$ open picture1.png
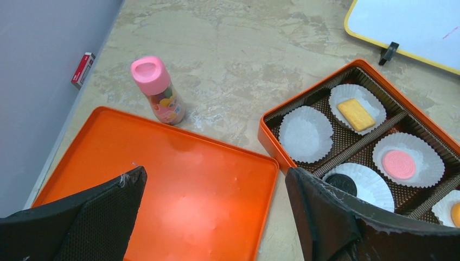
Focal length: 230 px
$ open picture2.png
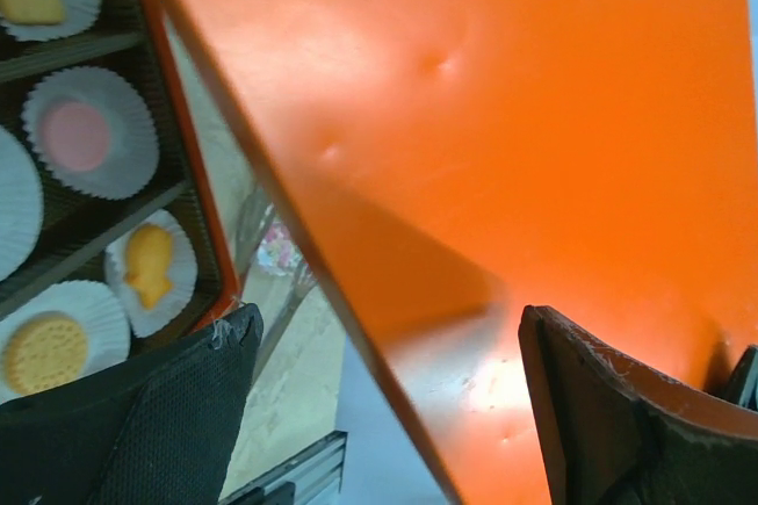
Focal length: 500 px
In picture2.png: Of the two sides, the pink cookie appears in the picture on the left.
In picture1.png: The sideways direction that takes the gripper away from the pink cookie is left.
